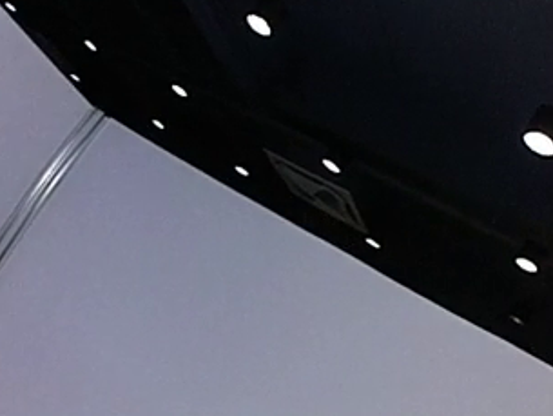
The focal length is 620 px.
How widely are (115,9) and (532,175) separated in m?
2.88

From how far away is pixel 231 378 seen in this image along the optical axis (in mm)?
878

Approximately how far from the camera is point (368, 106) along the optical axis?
3.24 metres

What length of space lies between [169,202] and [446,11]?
1.68 m

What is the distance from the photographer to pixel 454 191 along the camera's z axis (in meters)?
3.45

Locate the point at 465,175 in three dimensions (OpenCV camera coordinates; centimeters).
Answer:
(102.0, -17.8, 324.1)

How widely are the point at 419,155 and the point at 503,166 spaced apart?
534 mm

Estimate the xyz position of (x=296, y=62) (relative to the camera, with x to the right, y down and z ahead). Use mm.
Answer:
(101, -796, 3342)

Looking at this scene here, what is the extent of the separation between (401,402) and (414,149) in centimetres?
267.6

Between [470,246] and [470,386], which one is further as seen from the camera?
[470,246]

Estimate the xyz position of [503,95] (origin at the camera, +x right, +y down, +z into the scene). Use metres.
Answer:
(0.962, -0.486, 2.489)

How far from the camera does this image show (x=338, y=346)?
849mm

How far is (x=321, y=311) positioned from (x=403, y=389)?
16.4 centimetres

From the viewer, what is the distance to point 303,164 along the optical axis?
13.828ft

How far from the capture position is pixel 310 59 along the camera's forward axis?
126.15 inches

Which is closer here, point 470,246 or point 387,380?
point 387,380

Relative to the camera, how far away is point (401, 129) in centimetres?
323.7

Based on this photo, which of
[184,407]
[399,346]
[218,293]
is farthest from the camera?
[218,293]

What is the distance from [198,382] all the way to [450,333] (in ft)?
1.23

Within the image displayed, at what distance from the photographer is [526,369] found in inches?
29.54

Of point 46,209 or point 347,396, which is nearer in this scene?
point 347,396

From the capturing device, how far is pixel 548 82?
2.23m

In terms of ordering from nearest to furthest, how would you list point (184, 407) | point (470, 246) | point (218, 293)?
point (184, 407), point (218, 293), point (470, 246)
